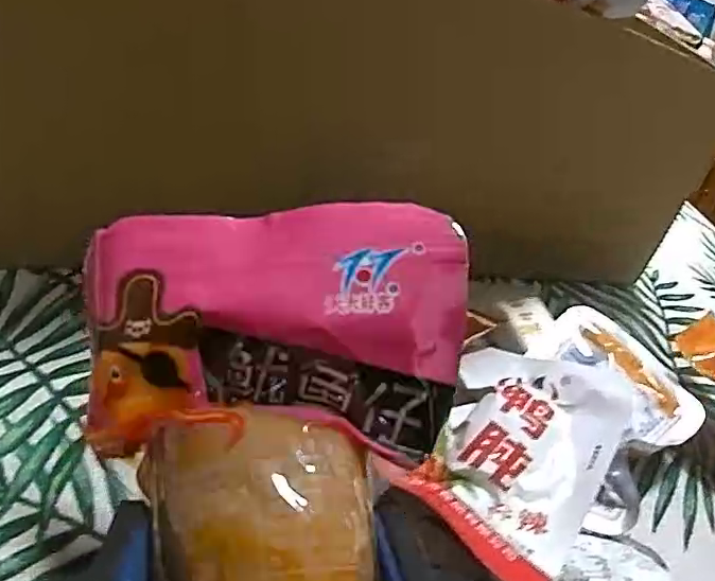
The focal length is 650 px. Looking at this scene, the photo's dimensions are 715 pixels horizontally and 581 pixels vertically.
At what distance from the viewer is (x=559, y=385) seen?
0.203m

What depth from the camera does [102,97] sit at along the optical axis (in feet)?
0.550

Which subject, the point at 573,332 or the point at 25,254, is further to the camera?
the point at 573,332

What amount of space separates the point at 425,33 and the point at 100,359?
0.448 feet

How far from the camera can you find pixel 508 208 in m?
0.250

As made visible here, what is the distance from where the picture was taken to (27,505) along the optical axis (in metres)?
0.134

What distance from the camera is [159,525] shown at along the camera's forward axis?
97mm

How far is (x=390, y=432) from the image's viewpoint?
0.110 metres

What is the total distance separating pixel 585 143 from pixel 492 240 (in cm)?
5.5

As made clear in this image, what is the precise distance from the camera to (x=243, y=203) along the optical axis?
0.687 ft

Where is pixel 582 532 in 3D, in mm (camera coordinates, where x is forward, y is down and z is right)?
(171, 68, 67)

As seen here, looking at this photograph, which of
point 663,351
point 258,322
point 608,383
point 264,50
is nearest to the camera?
point 258,322

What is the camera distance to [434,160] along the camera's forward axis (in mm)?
223

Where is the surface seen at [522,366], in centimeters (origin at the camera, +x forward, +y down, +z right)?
(21.1, 2.4, 5.5)

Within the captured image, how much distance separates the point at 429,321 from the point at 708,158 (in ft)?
0.758

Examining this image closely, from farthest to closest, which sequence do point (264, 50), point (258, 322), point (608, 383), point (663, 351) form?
point (663, 351) > point (608, 383) > point (264, 50) > point (258, 322)

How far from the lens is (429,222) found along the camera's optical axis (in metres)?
0.112

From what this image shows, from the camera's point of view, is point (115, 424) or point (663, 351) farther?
point (663, 351)

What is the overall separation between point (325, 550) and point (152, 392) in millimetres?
41

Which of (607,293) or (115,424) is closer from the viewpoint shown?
(115,424)

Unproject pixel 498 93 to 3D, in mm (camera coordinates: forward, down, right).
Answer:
(210, -66, 48)

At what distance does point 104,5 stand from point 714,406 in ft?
0.891

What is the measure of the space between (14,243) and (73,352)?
4.6cm
